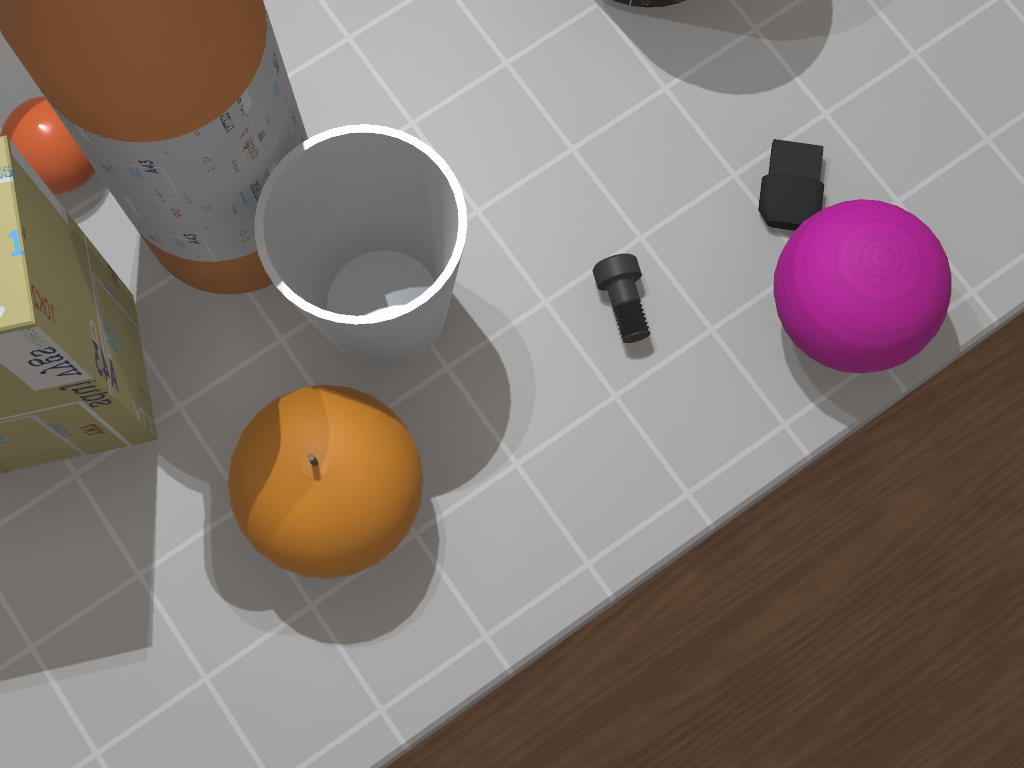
Query: distance camera the bolt seen at (623, 294)
Report lengths in mm.
Result: 588
Query: distance camera point (276, 67)
Report lengths in mm.
Result: 487
Query: distance camera point (392, 137)
Report lengths in mm.
Result: 519
Query: distance camera the ball seen at (862, 286)
Report lengths in mm.
Result: 536
Query: distance camera the plug seen at (791, 184)
Report lengths in mm.
Result: 604
Query: distance camera the cup seen at (365, 239)
Report lengths in mm.
Result: 593
